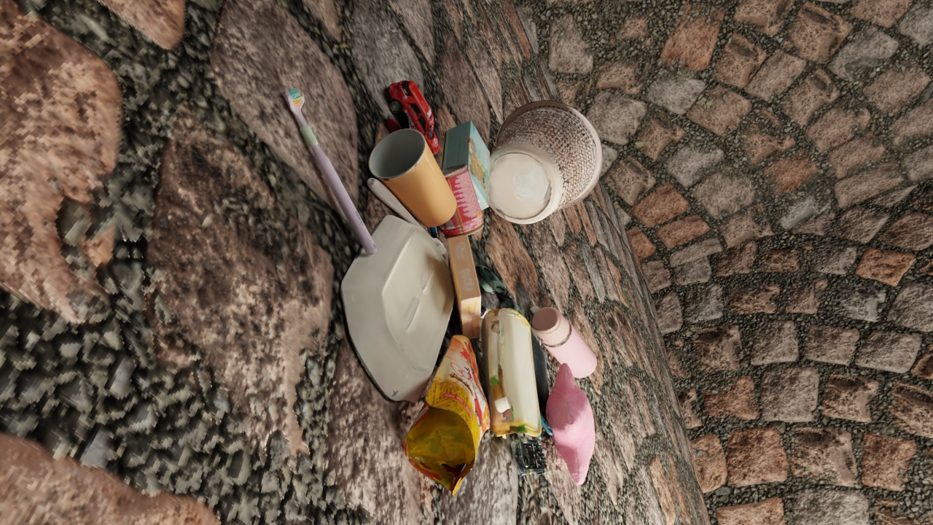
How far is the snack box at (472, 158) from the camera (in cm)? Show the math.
Opposite edges: (469, 121), (483, 209)
Physical size: about 14.9 cm
Apparent size = sqrt((483 - 469)^2 + (209 - 121)^2) = 89 px
Focal length: about 670 px
Distance = focal length * physical size / apparent size = 670 * 14.9 / 89 = 112.2 cm
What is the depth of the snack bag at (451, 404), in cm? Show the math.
Opposite edges: (470, 340), (413, 465)
Physical size: about 15.5 cm
Apparent size = sqrt((470 - 413)^2 + (465 - 340)^2) = 137 px
Distance = focal length * physical size / apparent size = 670 * 15.5 / 137 = 75.8 cm
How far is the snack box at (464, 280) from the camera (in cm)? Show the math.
Opposite edges: (457, 236), (476, 338)
Physical size: about 13.2 cm
Apparent size = sqrt((476 - 457)^2 + (338 - 236)^2) = 104 px
Distance = focal length * physical size / apparent size = 670 * 13.2 / 104 = 85.0 cm
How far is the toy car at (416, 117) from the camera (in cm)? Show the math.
Opposite edges: (417, 86), (432, 153)
Physical size: about 10.1 cm
Apparent size = sqrt((432 - 417)^2 + (153 - 86)^2) = 69 px
Distance = focal length * physical size / apparent size = 670 * 10.1 / 69 = 98.1 cm
